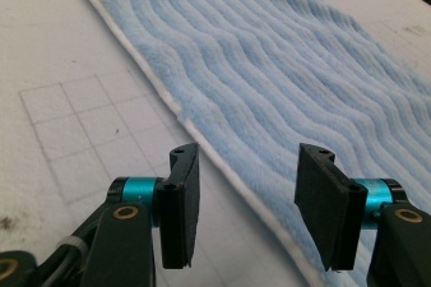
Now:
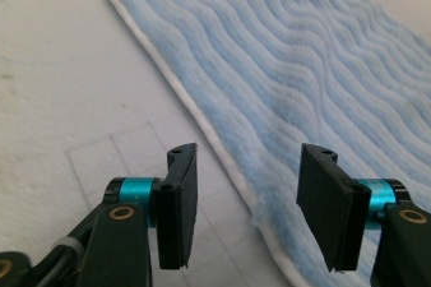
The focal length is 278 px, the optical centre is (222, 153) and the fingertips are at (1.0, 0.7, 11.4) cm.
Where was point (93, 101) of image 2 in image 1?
[47, 57]
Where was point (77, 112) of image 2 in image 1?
[30, 64]
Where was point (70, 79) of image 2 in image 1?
[27, 39]
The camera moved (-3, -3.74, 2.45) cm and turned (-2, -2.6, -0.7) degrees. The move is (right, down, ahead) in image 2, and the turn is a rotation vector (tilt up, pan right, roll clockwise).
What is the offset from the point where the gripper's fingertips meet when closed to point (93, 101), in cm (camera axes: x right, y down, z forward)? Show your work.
In image 1: (47, 57)
Lens distortion: small
Without the rotation = (47, 57) rotated by (2, 2.6, 0.7) degrees = (63, 47)
Parallax in y = 47 - 101 = -54 px
Pixels from centre = 47 - 153 = -106 px
Depth = (focal length · move down - pixels from centre · move ahead) / parallax = (278 · (-3.74) - (-106) · 2.45) / (-54) = (-1039.72 - (-259.7)) / (-54) = -780.02 / (-54) = 14.4 cm
Right of the camera = (x - centre x) · depth / focal length = (93 - 222) · 14.4 / 278 = -6.7 cm
Down from the camera = (y - centre y) · depth / focal length = (101 - 153) · 14.4 / 278 = -2.7 cm
From the fingertips = (right, down, depth) - fingertips = (-6.7, -2.7, 14.4) - (1.0, 0.7, 11.4) = (-7.7, -3.4, 3.0) cm
Between the fingers? no
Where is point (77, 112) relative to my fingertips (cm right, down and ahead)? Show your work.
In image 1: (30, 64)
Lens distortion: small
Without the rotation = (30, 64) rotated by (2, 2.6, 0.7) degrees = (47, 54)
Parallax in y = 54 - 112 = -58 px
Pixels from centre = 54 - 153 = -99 px
Depth = (focal length · move down - pixels from centre · move ahead) / parallax = (278 · (-3.74) - (-99) · 2.45) / (-58) = (-1039.72 - (-242.55)) / (-58) = -797.17 / (-58) = 13.7 cm
Right of the camera = (x - centre x) · depth / focal length = (77 - 222) · 13.7 / 278 = -7.1 cm
Down from the camera = (y - centre y) · depth / focal length = (112 - 153) · 13.7 / 278 = -2.0 cm
From the fingertips = (right, down, depth) - fingertips = (-7.1, -2.0, 13.7) - (1.0, 0.7, 11.4) = (-8.1, -2.7, 2.3) cm
Between the fingers? no
